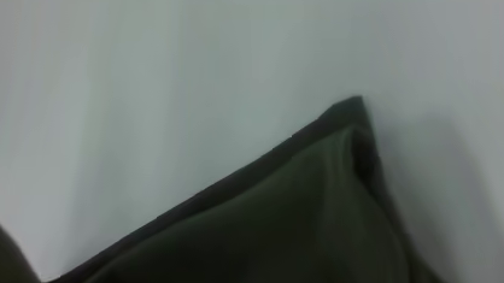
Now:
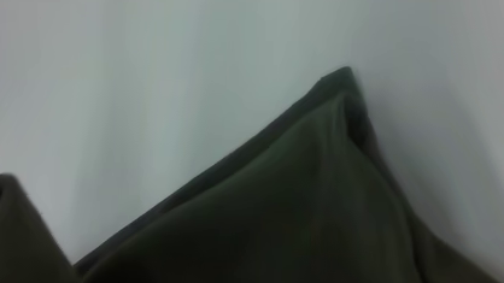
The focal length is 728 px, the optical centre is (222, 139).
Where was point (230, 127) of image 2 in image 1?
[239, 146]
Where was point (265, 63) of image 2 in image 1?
[276, 85]
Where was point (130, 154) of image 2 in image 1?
[139, 167]
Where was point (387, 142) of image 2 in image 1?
[393, 172]
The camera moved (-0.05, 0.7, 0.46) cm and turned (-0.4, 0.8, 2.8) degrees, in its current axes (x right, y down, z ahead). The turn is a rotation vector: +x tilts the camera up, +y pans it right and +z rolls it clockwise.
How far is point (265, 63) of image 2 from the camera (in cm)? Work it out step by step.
In image 1: (276, 85)
Lens distortion: small
Corrected for the turn = (276, 85) rotated by (0.4, -0.8, -2.8) degrees = (263, 78)
Shift in y = 78 - 63 = 15 px
Pixels from centre = 78 - 139 = -61 px
Depth = (focal length × move down - pixels from centre × move ahead) / shift = (728 × 0.7 - (-61) × 0.46) / 15 = (509.6 - (-28.06)) / 15 = 537.66 / 15 = 35.8 cm
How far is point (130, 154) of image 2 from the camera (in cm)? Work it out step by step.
In image 1: (139, 167)
Lens distortion: small
Corrected for the turn = (139, 167) rotated by (0.4, -0.8, -2.8) degrees = (130, 166)
Shift in y = 166 - 154 = 12 px
Pixels from centre = 166 - 139 = 27 px
Depth = (focal length × move down - pixels from centre × move ahead) / shift = (728 × 0.7 - 27 × 0.46) / 12 = (509.6 - 12.42) / 12 = 497.18 / 12 = 41.4 cm
